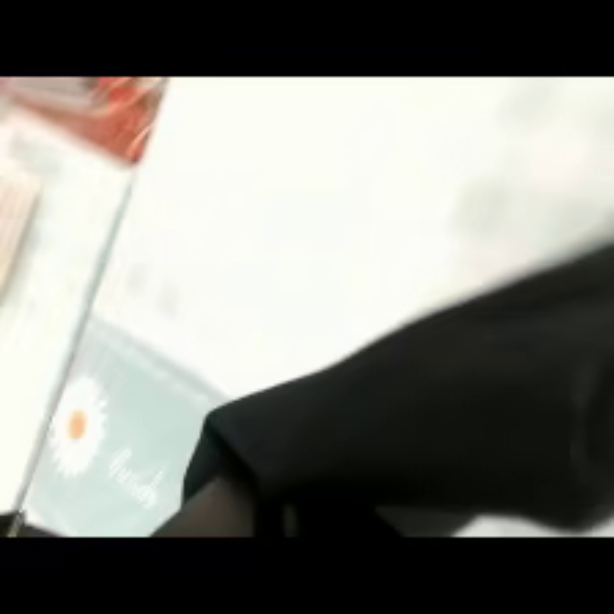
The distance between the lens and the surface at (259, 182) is 619 mm.
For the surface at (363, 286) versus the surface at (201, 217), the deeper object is the surface at (201, 217).
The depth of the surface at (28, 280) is 846 mm.
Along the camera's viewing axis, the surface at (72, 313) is 797 mm out.
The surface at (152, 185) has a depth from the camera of 742 mm.
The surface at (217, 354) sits 631 mm from the camera.
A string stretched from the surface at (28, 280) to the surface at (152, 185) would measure 236 mm.
